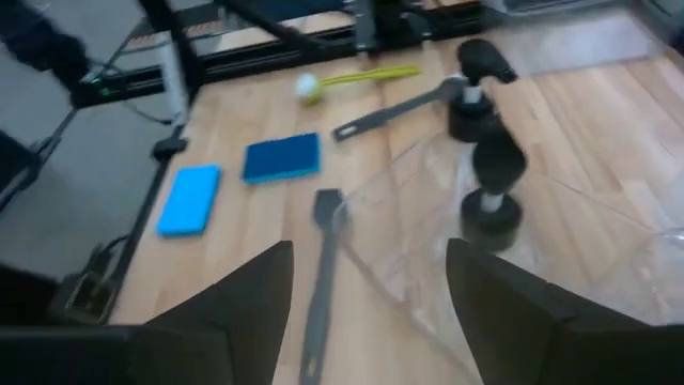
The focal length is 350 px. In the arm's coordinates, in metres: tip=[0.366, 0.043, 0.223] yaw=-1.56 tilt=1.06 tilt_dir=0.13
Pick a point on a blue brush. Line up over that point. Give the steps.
Blue brush: at (283, 158)
Going straight down, the gripper lands: below the picture
Error right in the picture ≈ -0.134 m
Error up in the picture ≈ 0.279 m
Picture right, in the arm's axes = (cos(yaw), sin(yaw)) = (cos(-1.56), sin(-1.56)) = (0.011, -1.000)
Picture up, in the arm's axes = (-sin(yaw), cos(yaw)) = (1.000, 0.011)
Move = error right × picture right + error up × picture up = -0.134 × (0.011, -1.000) + 0.279 × (1.000, 0.011) = (0.278, 0.137) m
Goal = tip + move = (0.366, 0.043) + (0.278, 0.137) = (0.644, 0.180) m
Distance to move = √(0.278² + 0.137²) = 0.310 m
Lined up to begin with (within 0.02 m)? 0.310 ≥ 0.02, so no
